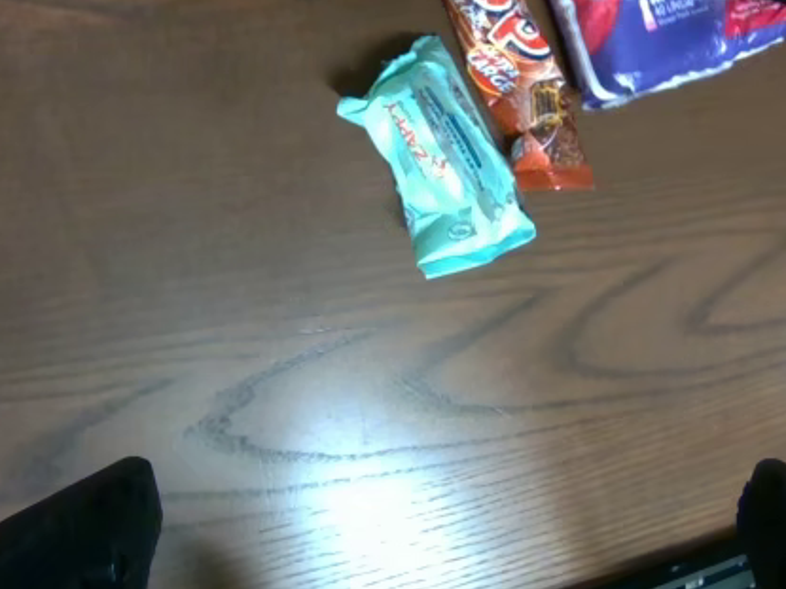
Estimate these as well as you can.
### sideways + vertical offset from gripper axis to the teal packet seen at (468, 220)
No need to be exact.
right 0.01 m, then down 0.04 m

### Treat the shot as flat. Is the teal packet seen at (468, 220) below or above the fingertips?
above

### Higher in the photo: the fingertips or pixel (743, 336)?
pixel (743, 336)

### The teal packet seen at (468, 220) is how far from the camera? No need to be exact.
0.31 m

